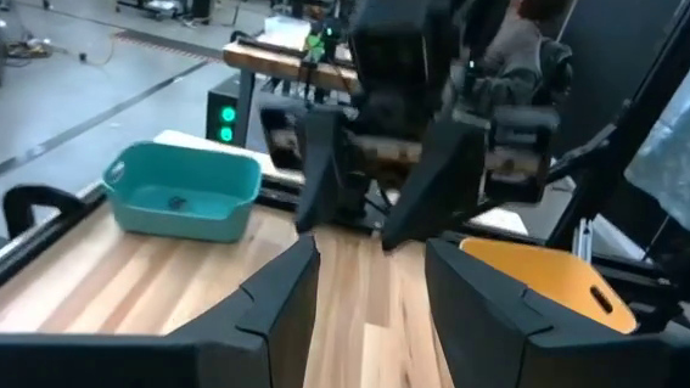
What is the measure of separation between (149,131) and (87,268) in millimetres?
2439

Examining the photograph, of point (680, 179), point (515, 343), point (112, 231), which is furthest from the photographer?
point (680, 179)

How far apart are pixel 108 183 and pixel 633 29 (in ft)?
11.024

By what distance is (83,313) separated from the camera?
1.387ft

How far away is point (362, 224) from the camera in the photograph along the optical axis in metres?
0.657

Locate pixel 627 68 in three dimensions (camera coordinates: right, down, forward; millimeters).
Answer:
(1932, -858, 2681)

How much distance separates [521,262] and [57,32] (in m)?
5.013

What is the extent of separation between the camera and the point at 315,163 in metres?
0.227

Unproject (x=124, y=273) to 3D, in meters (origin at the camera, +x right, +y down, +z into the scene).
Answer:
(-0.273, 0.098, 0.483)

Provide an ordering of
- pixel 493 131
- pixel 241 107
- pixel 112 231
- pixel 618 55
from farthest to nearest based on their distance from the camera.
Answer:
1. pixel 618 55
2. pixel 241 107
3. pixel 112 231
4. pixel 493 131

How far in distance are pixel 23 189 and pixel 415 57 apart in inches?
21.44

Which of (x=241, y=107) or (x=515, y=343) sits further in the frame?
(x=241, y=107)

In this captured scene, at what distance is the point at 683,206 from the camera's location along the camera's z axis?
2.106 m

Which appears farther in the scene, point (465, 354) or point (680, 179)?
point (680, 179)

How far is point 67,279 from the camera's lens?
0.455 metres

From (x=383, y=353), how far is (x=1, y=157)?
8.160 ft

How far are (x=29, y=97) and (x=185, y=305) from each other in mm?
3132

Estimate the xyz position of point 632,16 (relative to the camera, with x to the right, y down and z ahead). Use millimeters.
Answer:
(2003, -1240, 2729)

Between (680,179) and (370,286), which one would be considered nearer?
(370,286)

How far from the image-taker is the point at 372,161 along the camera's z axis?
0.264m

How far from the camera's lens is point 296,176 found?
755 millimetres

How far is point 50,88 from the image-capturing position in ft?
9.532

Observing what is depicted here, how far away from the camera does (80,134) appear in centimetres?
243.5
